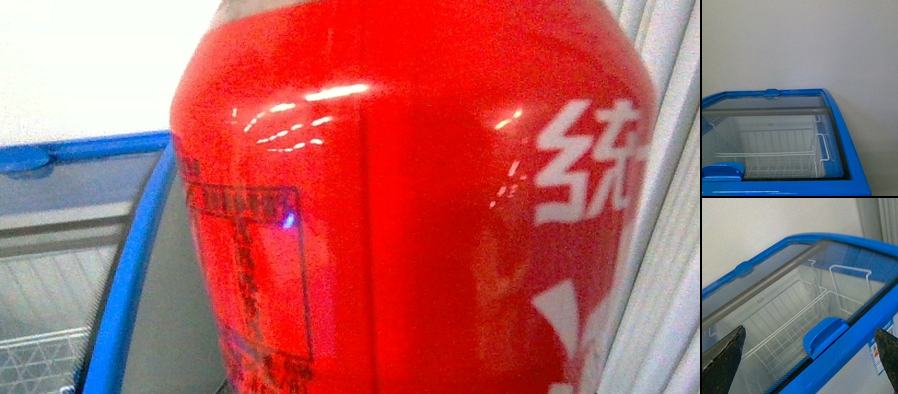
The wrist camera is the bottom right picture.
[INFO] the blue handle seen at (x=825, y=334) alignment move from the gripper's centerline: Right by 0.039 meters, then down by 0.105 meters.
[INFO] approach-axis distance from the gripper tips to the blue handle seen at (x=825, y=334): 0.113 meters.
